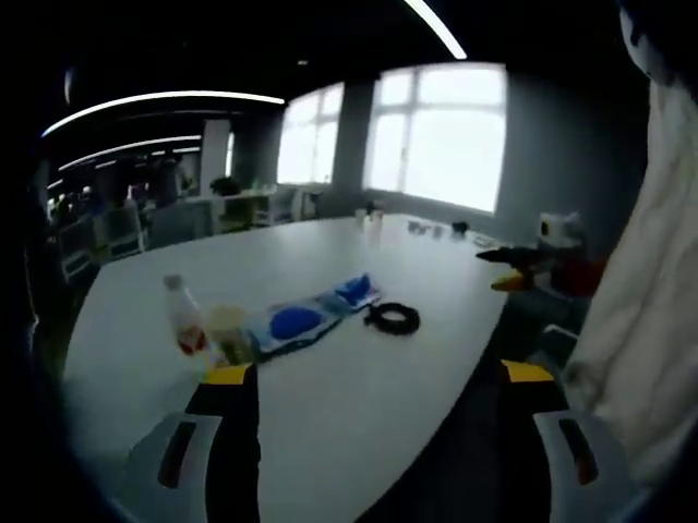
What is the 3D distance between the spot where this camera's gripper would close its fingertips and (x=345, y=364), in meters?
0.273

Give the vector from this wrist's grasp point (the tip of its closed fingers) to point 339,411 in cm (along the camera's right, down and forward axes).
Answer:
(-4.1, 14.9, 15.4)

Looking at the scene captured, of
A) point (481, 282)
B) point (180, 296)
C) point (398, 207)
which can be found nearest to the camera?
point (180, 296)

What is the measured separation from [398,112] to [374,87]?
0.604 meters

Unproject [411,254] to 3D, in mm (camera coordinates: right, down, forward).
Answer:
(176, -62, 985)

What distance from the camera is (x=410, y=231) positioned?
1438 millimetres

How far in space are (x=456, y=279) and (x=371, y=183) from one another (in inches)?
97.24

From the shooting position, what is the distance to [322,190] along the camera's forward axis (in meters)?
3.508

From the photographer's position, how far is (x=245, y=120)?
445.3cm

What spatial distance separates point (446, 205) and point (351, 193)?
1.404m

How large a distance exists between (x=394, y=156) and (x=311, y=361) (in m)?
2.761

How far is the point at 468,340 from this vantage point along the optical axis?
459mm

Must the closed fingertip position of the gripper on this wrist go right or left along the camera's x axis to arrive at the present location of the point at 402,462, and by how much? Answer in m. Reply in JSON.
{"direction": "right", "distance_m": 0.042}

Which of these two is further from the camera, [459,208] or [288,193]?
[288,193]

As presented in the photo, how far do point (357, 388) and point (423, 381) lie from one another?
0.111 m

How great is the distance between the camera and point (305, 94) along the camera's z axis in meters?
3.275

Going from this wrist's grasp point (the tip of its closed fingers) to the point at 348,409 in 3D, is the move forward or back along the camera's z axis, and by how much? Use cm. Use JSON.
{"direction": "forward", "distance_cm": 15.9}

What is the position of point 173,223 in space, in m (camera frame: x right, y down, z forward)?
(-1.172, -0.268, 0.987)

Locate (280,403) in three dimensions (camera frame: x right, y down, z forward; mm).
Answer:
(-128, 192, 271)

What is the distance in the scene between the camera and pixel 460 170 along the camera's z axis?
216.4 cm

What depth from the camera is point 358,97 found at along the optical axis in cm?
265.2

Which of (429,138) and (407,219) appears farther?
(429,138)

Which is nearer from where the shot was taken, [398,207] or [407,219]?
[407,219]

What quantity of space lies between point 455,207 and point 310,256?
194.2 cm

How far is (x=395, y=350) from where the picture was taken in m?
0.418

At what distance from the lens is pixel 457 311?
0.577 metres

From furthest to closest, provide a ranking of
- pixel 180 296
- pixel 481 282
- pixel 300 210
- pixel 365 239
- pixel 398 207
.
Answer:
pixel 300 210
pixel 398 207
pixel 365 239
pixel 481 282
pixel 180 296
